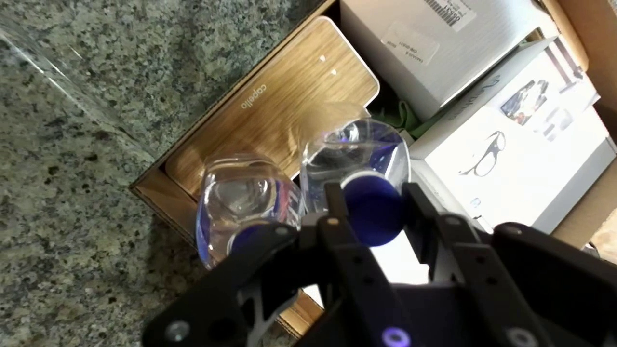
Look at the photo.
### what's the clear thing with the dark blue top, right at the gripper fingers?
It's a clear plastic bottle with a dark blue cap.

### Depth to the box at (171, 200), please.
24.9 cm

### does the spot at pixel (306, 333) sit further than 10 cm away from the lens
Nope

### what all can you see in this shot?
A cardboard box holding two clear plastic bottles, a wood-grain capello item and white and grey boxes, on a speckled stone surface, with a black gripper in front.

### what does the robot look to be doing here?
It seems to be picking a bottle out of a cardboard box or placing one into it.

